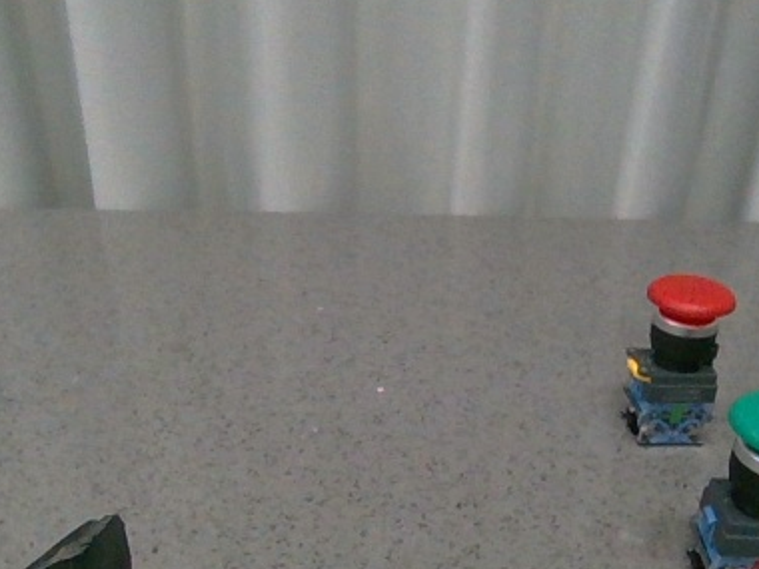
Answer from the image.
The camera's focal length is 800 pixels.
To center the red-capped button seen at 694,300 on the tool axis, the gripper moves 13.3 centimetres to the right and 7.9 centimetres down.
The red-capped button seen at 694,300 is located 28.4 centimetres from the end effector's fingertips.
